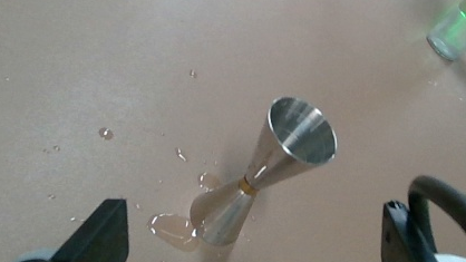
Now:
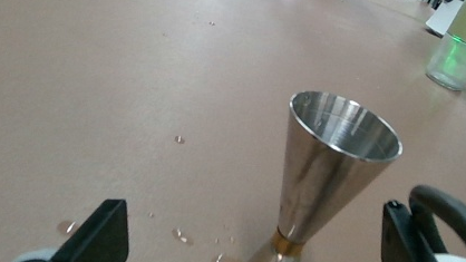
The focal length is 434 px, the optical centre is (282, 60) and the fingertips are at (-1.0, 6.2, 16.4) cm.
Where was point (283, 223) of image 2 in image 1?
[249, 174]
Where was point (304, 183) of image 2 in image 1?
[266, 159]
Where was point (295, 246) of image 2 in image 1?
[253, 190]
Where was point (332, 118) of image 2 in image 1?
[301, 116]
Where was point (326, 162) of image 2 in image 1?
[281, 154]
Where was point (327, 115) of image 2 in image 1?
[297, 113]
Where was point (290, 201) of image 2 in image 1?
[255, 166]
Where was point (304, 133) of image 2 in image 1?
[271, 134]
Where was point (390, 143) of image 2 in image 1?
[331, 150]
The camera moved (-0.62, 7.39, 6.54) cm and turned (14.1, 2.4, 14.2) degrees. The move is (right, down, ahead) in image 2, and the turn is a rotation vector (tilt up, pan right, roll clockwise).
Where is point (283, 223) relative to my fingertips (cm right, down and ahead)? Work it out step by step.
In image 1: (249, 174)
Lens distortion: small
Without the rotation = (249, 174) rotated by (-14.1, -2.4, -14.2) degrees = (273, 306)
Parallax in y = 306 - 223 = 83 px
Pixels from centre = 306 - 60 = 246 px
Depth = (focal length * move down - pixels from centre * move ahead) / parallax = (434 * 7.39 - 246 * 6.54) / 83 = (3207.26 - 1608.84) / 83 = 1598.42 / 83 = 19.3 cm
Right of the camera = (x - centre x) * depth / focal length = (283 - 282) * 19.3 / 434 = 0.0 cm
Down from the camera = (y - centre y) * depth / focal length = (223 - 60) * 19.3 / 434 = 7.2 cm
From the fingertips = (right, down, depth) - fingertips = (0.0, 7.2, 19.3) - (-1.0, 6.2, 16.4) = (1.0, 1.0, 2.9) cm
If I closed now, would that point be between the fingertips? no
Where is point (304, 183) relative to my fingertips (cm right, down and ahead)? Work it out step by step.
In image 1: (266, 159)
Lens distortion: small
Without the rotation = (266, 159) rotated by (-14.1, -2.4, -14.2) degrees = (287, 283)
Parallax in y = 283 - 183 = 100 px
Pixels from centre = 283 - 60 = 223 px
Depth = (focal length * move down - pixels from centre * move ahead) / parallax = (434 * 7.39 - 223 * 6.54) / 100 = (3207.26 - 1458.42) / 100 = 1748.84 / 100 = 17.5 cm
Right of the camera = (x - centre x) * depth / focal length = (304 - 282) * 17.5 / 434 = 0.9 cm
Down from the camera = (y - centre y) * depth / focal length = (183 - 60) * 17.5 / 434 = 5.0 cm
From the fingertips = (right, down, depth) - fingertips = (0.9, 5.0, 17.5) - (-1.0, 6.2, 16.4) = (1.9, -1.2, 1.1) cm
If I closed now, would that point be between the fingertips? maybe
